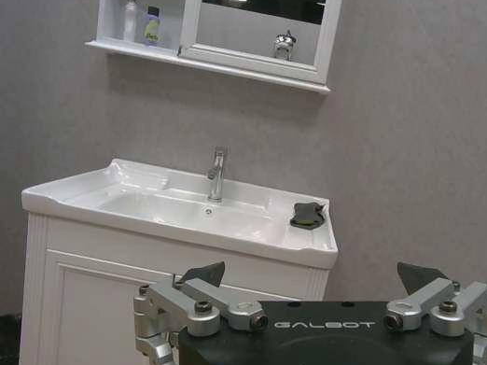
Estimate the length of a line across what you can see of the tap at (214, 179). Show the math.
Actual size: about 17.0 cm
Edges: (212, 200), (219, 147)
Apparent size = sqrt((219 - 212)^2 + (200 - 147)^2) = 53 px
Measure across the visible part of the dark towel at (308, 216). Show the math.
Actual size: about 8.2 cm
Edges: (294, 216), (322, 216)
Apparent size = 322 - 294 = 28 px
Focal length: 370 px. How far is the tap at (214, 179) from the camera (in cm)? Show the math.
Depth = focal length * actual size / apparent size = 370 * 17.0 / 53 = 118.7 cm
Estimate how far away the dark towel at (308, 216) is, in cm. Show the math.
Depth = focal length * actual size / apparent size = 370 * 8.2 / 28 = 108.4 cm
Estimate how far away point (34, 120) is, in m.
1.215
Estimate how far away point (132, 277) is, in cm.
83.6
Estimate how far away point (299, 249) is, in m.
0.805
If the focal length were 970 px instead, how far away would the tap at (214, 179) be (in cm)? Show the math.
Depth = focal length * actual size / apparent size = 970 * 17.0 / 53 = 311.1 cm
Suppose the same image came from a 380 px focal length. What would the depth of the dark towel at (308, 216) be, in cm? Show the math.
Depth = focal length * actual size / apparent size = 380 * 8.2 / 28 = 111.3 cm
